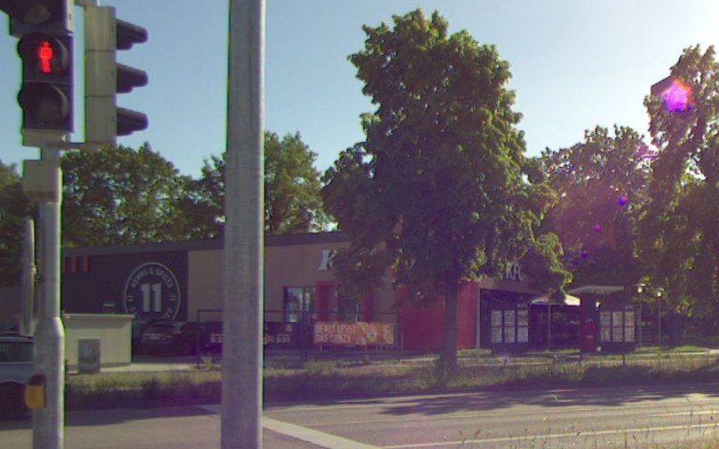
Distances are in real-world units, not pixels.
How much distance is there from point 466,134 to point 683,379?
378 inches

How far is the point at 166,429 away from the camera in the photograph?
13.0m

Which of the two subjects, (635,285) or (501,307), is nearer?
(501,307)

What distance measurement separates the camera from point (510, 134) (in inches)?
1185

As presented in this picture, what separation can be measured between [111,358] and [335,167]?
12.4 m

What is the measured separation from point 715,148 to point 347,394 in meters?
19.7

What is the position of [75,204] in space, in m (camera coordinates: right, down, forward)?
(-22.46, -1.34, 78.17)

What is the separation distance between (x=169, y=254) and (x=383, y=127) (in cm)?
2234

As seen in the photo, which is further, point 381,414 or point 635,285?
point 635,285

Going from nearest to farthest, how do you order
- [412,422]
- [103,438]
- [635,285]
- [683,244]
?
[103,438]
[412,422]
[683,244]
[635,285]

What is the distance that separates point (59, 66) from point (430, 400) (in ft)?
42.7

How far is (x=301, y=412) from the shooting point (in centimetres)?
1557

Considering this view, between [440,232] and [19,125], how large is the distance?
21.3 m

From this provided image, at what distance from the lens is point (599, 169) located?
61.9 metres

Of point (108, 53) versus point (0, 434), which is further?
point (0, 434)

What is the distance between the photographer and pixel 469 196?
88.3 ft

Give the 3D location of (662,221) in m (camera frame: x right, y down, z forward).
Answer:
(11.52, -0.19, 32.07)

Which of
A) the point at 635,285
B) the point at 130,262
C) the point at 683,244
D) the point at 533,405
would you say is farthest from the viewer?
the point at 635,285

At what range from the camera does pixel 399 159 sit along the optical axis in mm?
28085

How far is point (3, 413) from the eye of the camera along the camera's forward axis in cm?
1677

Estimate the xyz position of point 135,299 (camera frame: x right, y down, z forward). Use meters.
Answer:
(-11.21, 3.81, 48.30)

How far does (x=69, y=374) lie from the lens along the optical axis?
17.2 meters

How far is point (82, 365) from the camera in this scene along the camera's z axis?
1730 centimetres
